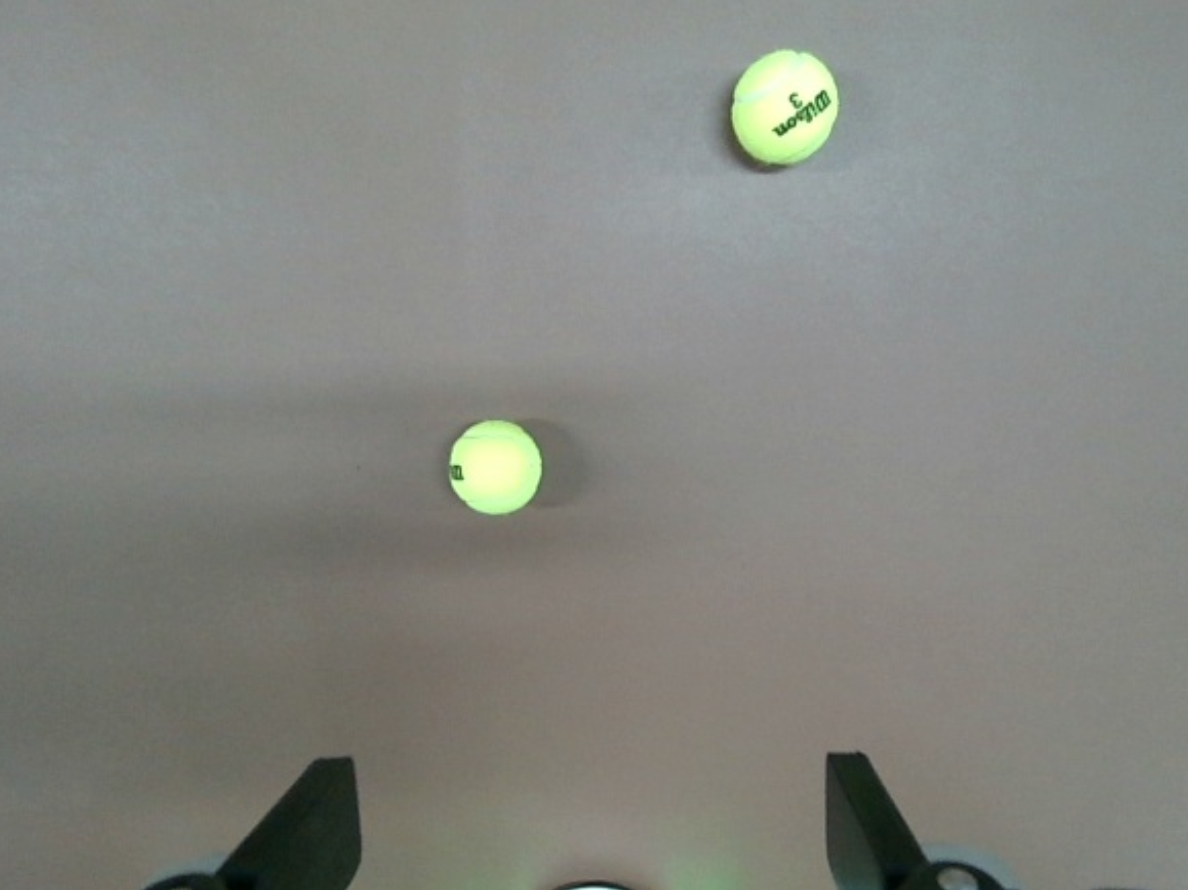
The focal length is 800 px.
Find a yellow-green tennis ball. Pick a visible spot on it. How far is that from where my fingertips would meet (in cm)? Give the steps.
Where the fingertips would meet: pixel (592, 768), depth ≈ 16.4 cm
Yellow-green tennis ball: pixel (784, 101), depth ≈ 49.4 cm
Forward = object depth − fingertip depth = 49.4 − 16.4 = 33.0 cm
Right of the fingertips ≈ 9.8 cm
Down from the fingertips ≈ -29.6 cm
Straight-line distance = √(forward² + right² + down²) = √(33.0² + 9.8² + (-29.6)²) = 45.4 cm
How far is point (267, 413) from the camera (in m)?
0.606
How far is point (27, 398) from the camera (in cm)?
60.1
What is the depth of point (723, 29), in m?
0.540
